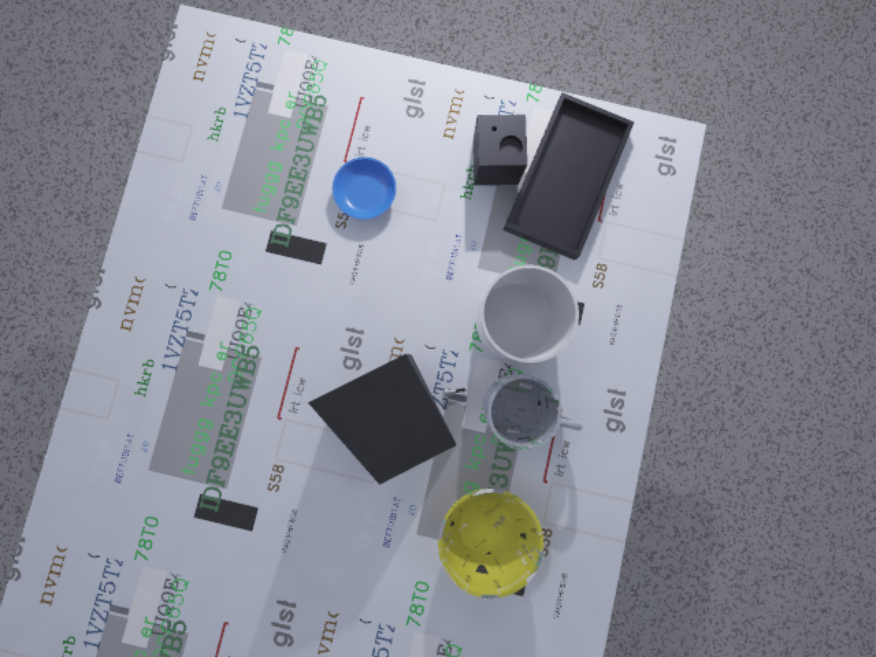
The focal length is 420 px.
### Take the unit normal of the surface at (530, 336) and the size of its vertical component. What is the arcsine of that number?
90°

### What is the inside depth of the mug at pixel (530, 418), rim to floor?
0.074 m

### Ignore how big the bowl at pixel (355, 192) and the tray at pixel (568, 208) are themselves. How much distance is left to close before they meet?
0.157 m

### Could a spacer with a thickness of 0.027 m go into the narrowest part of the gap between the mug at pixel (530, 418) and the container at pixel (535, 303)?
No

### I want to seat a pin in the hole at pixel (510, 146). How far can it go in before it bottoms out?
0.007 m

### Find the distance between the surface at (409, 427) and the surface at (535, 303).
0.241 m

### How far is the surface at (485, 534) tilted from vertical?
90°

